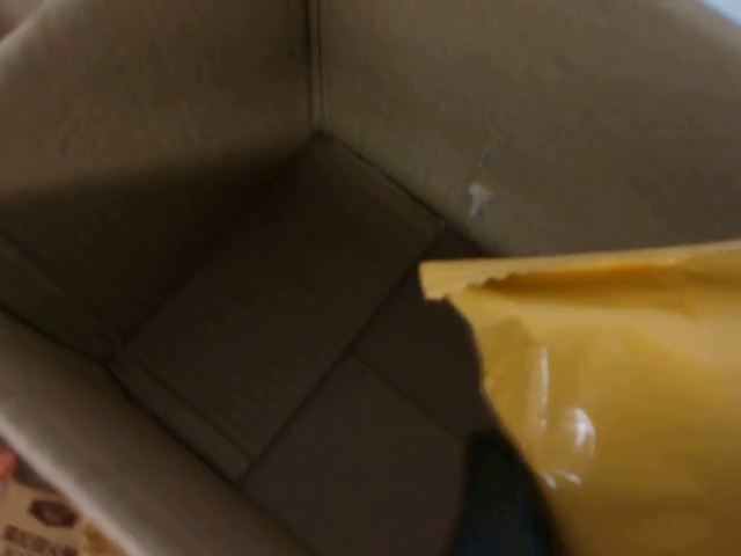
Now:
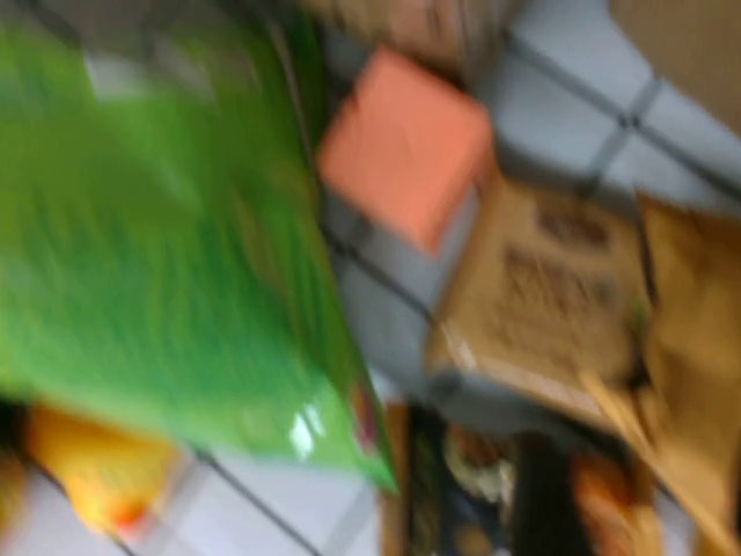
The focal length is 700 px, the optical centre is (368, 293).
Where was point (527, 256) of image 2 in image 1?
[27, 533]
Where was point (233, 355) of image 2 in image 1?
out of view
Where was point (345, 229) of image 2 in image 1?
out of view
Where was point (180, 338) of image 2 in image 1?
out of view
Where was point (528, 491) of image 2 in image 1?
on the gripper
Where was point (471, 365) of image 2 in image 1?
out of view
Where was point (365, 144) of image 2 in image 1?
out of view
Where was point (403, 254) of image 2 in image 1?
out of view
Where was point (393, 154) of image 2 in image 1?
out of view
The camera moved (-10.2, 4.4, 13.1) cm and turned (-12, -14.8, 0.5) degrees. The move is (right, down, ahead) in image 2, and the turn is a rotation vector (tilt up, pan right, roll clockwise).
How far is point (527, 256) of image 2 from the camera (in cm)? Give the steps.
Match in image 1: (27, 533)
Lens distortion: small
Corrected for the turn = (27, 533) rotated by (12, 14.8, -0.5) degrees = (241, 367)
Parallax in x = 241 - 527 = -286 px
Pixels from centre = 241 - 368 = -127 px
Depth = (focal length × move right - pixels from centre × move ahead) / parallax = (700 × (-10.2) - (-127) × 13.1) / (-286) = (-7140 - (-1663.7)) / (-286) = -5476.3 / (-286) = 19.1 cm
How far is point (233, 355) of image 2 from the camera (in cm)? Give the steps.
Match in image 1: out of view, so can't triangulate
Depth ≈ 15.4 cm
